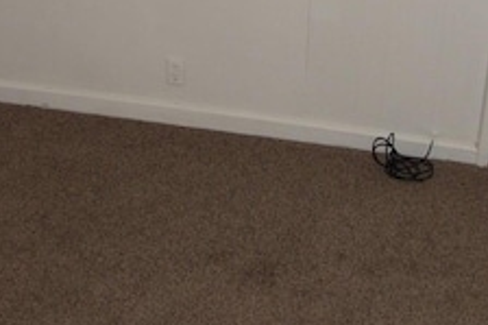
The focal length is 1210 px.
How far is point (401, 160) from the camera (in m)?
4.852
